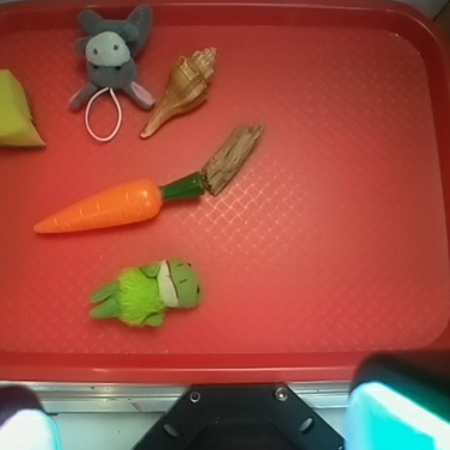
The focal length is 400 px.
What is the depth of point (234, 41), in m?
0.321
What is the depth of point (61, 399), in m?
0.285
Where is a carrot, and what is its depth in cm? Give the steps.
Location: (133, 202)
Endpoints: (34, 226), (202, 184)
Apparent span = sqrt((202 - 34)**2 + (226 - 184)**2) = 173 px
Real span ~ 12.6 cm
Distance = focal length * real span / apparent span = 400 * 12.6 / 173 = 29.1 cm
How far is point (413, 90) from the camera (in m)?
0.320
